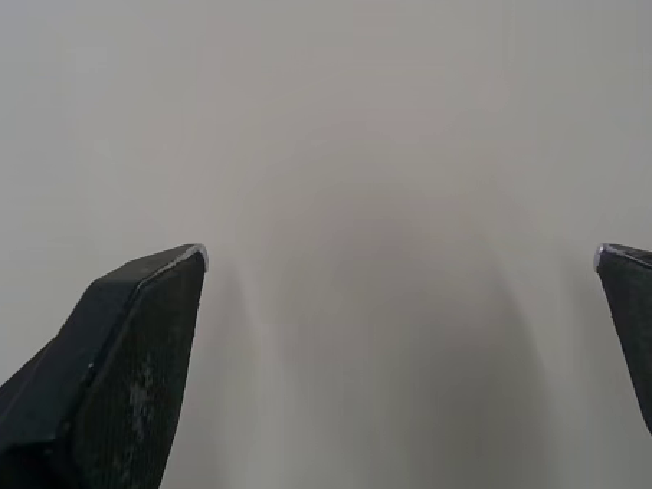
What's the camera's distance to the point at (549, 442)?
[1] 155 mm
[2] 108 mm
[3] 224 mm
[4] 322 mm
[2] 108 mm
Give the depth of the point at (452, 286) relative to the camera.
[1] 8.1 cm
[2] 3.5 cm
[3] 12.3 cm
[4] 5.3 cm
[3] 12.3 cm
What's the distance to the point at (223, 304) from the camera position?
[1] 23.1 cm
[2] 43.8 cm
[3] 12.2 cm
[3] 12.2 cm
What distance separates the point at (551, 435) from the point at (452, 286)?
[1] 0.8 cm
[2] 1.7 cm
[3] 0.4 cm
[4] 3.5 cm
[4] 3.5 cm
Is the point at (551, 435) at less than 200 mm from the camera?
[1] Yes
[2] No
[1] Yes
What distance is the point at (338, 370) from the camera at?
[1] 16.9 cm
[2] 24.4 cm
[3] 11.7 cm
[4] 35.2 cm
[3] 11.7 cm
